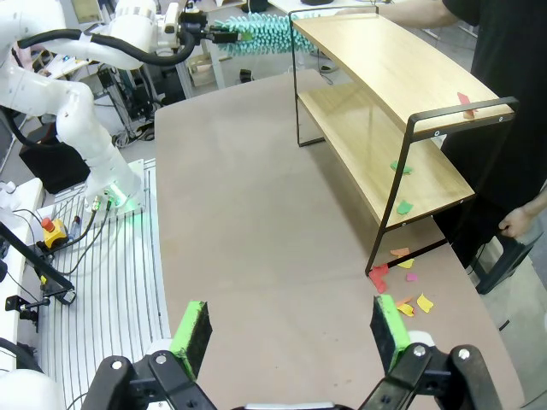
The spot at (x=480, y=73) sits 46.5 centimeters from the camera.
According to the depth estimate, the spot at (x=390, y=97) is 32.5 centimeters from the camera.
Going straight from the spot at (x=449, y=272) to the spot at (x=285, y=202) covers 37.5 centimeters.
